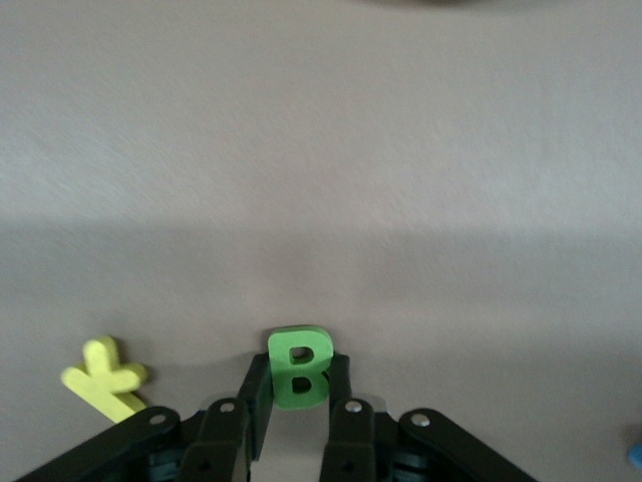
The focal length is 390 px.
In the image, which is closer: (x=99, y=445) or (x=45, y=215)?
(x=99, y=445)

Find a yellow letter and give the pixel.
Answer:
(105,376)

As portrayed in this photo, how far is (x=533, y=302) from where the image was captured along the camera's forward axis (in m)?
0.165

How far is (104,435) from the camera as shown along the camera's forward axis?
10.2 centimetres

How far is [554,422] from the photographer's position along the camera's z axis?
169 mm

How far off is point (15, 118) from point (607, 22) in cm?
24.0

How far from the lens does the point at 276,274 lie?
6.23 inches

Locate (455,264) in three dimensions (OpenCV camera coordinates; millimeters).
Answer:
(55, 8, 162)

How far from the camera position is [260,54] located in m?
0.152

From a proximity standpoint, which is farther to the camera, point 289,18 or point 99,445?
point 289,18

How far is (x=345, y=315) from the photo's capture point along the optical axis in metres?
0.161

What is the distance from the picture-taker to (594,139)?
16.2 cm

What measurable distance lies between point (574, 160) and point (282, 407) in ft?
0.518

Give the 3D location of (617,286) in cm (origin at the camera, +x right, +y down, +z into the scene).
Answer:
(12.7, 1.8, 16.7)

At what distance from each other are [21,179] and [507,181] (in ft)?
0.638

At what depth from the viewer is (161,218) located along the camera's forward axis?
0.154m

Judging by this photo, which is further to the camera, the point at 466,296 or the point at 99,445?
the point at 466,296

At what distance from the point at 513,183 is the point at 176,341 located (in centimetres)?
15.4
